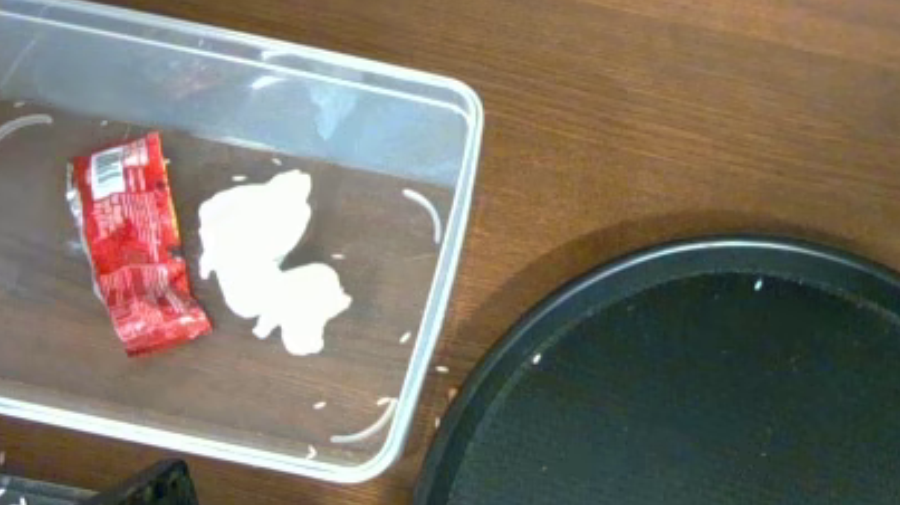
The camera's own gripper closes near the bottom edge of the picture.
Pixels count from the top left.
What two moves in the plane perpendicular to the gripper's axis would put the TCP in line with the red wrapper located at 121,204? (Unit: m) 0.237 m to the left, 0.083 m down
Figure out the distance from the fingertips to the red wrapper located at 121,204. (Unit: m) about 0.381 m
